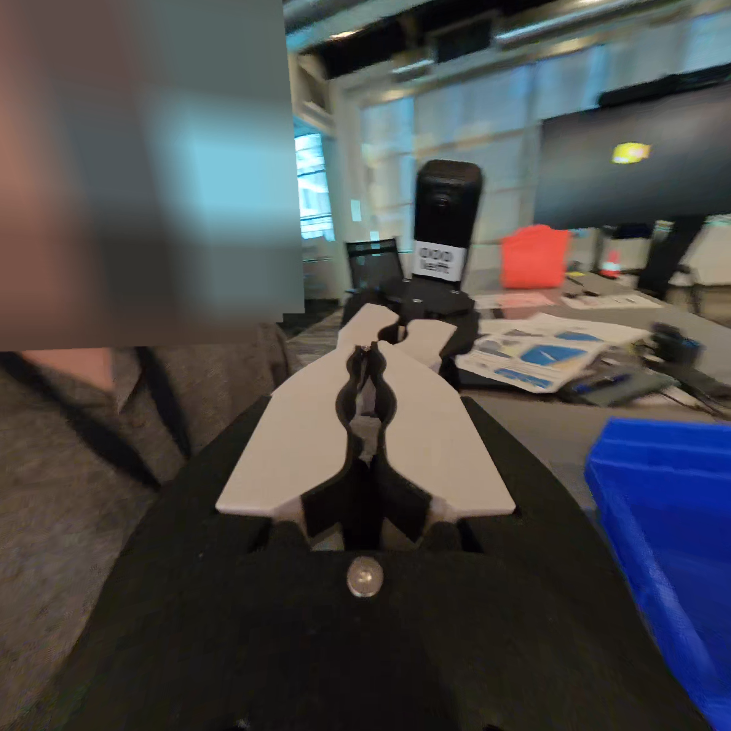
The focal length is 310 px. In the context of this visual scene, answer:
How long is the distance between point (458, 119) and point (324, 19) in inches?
90.96

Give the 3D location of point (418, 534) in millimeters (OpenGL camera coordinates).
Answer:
(13, -40, -72)

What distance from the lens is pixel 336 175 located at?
180.35 inches

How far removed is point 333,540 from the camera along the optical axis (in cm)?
31.4

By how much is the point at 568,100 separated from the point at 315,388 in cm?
547.5

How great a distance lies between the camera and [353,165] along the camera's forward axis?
4668mm

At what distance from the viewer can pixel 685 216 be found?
169.9 cm

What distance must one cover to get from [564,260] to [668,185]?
7.154 feet

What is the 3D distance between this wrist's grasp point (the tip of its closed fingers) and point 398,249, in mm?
2432

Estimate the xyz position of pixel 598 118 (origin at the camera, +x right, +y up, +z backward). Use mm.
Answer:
(2003, 2125, -2639)

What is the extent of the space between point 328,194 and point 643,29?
12.918ft

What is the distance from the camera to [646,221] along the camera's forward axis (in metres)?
2.77

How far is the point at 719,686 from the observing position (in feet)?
0.56

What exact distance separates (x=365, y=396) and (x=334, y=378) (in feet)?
0.14

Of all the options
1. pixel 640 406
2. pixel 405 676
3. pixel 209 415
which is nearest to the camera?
pixel 405 676

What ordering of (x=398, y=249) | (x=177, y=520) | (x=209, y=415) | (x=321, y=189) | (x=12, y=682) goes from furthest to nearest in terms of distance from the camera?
(x=321, y=189), (x=398, y=249), (x=209, y=415), (x=12, y=682), (x=177, y=520)

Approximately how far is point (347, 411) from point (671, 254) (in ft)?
7.90

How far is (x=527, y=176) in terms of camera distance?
4.16m

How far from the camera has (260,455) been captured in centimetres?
7.6

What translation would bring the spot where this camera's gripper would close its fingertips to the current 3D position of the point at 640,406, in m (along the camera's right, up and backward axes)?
(0.495, -0.082, -0.406)

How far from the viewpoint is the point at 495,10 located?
298.1cm

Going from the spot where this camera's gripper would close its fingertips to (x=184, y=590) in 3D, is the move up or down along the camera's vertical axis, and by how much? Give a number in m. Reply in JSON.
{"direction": "down", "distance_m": 0.044}

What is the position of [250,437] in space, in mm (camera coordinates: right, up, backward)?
(-30, -19, -80)

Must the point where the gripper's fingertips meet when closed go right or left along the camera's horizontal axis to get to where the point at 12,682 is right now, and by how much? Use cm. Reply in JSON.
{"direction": "left", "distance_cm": 18.6}

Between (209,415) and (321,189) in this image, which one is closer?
(209,415)

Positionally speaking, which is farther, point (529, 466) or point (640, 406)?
point (640, 406)
